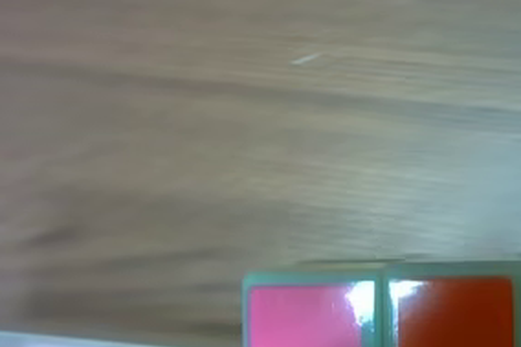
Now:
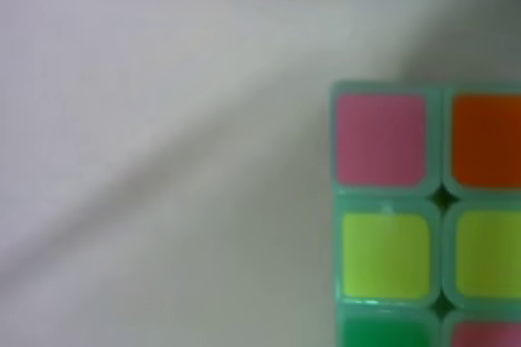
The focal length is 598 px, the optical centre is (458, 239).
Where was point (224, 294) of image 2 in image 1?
out of view
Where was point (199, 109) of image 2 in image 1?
out of view
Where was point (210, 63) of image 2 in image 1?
out of view
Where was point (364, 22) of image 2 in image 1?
out of view
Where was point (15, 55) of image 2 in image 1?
out of view
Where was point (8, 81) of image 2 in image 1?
out of view
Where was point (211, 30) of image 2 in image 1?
out of view
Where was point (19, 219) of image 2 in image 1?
out of view
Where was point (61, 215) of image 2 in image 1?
out of view
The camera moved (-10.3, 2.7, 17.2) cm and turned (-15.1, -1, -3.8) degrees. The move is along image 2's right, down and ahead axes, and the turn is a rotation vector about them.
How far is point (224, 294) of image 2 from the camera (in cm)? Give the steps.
In image 1: out of view, so can't triangulate
Depth ~ 16.3 cm
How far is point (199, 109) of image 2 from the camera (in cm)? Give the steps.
In image 1: out of view, so can't triangulate
Depth ~ 15.4 cm
